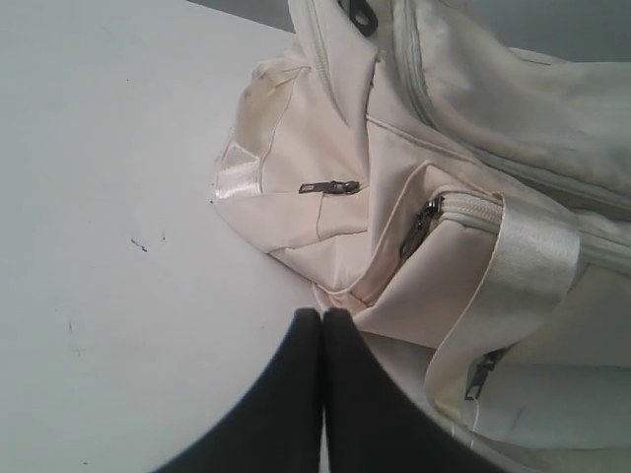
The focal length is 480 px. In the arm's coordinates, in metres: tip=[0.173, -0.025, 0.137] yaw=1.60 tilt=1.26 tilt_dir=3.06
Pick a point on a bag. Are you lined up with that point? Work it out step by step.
Bag: pixel (437, 171)
Going straight down, the gripper lands: below the image
Error right in the image ≈ 0.059 m
Error up in the image ≈ 0.112 m
Image right, in the arm's axes = (cos(yaw), sin(yaw)) = (cos(1.60), sin(1.60)) = (-0.029, 1.000)
Image up, in the arm's axes = (-sin(yaw), cos(yaw)) = (-1.000, -0.029)
Move = error right × image right + error up × image up = 0.059 × (-0.029, 1.000) + 0.112 × (-1.000, -0.029) = (-0.114, 0.056) m
Goal = tip + move = (0.173, -0.025) + (-0.114, 0.056) = (0.059, 0.031) m
Distance to move = √((-0.114)² + 0.056²) = 0.127 m
Lined up (within 0.02 m)? 0.127 ≥ 0.02, so no
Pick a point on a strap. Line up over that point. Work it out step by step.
Strap: pixel (530, 270)
Going straight down, the gripper lands: below the image
Error right in the image ≈ 0.104 m
Error up in the image ≈ 0.076 m
Image right, in the arm's axes = (cos(yaw), sin(yaw)) = (cos(1.60), sin(1.60)) = (-0.029, 1.000)
Image up, in the arm's axes = (-sin(yaw), cos(yaw)) = (-1.000, -0.029)
Move = error right × image right + error up × image up = 0.104 × (-0.029, 1.000) + 0.076 × (-1.000, -0.029) = (-0.079, 0.102) m
Goal = tip + move = (0.173, -0.025) + (-0.079, 0.102) = (0.094, 0.077) m
Distance to move = √((-0.079)² + 0.102²) = 0.129 m
Lined up already (within 0.02 m)? 0.129 ≥ 0.02, so no
